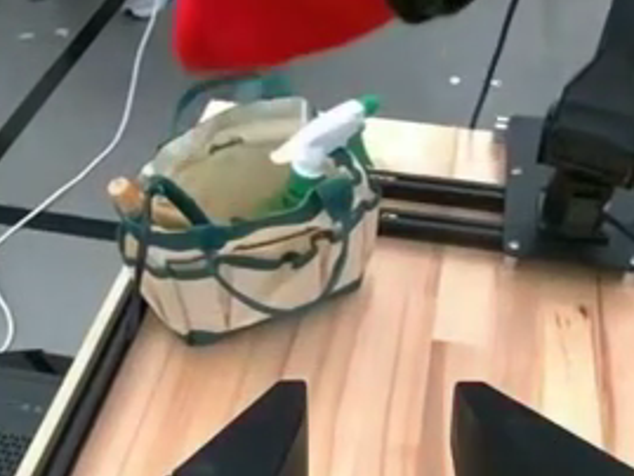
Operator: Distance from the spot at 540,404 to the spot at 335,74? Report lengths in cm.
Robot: 200.1 cm
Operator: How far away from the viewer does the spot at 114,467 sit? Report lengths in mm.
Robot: 557 mm
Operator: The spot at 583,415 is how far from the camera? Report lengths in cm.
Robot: 58.6 cm
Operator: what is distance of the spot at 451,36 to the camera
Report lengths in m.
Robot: 2.651 m
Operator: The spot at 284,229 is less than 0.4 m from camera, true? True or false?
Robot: false
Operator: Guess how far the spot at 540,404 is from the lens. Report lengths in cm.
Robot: 59.6 cm
